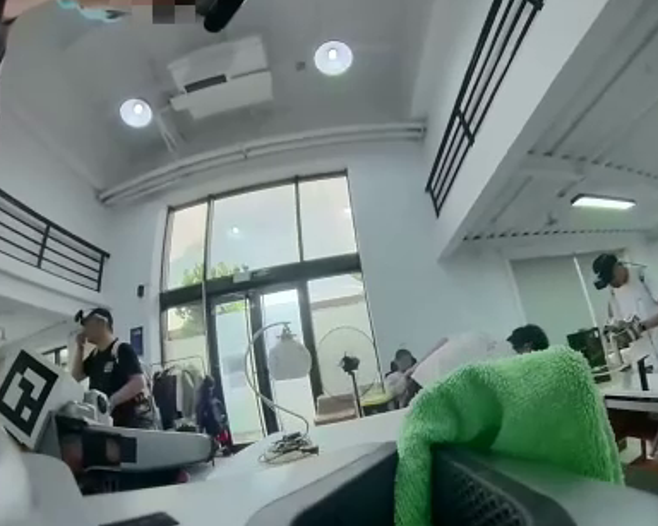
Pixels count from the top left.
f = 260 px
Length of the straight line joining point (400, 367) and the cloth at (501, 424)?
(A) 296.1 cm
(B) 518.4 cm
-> A
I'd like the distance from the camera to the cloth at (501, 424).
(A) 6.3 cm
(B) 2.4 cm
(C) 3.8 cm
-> A
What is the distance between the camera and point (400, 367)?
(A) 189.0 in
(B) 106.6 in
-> B
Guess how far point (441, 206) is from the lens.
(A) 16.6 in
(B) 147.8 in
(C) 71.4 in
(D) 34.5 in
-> B
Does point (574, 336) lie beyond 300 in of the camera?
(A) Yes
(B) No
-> B
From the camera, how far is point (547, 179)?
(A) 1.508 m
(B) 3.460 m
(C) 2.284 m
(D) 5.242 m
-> C
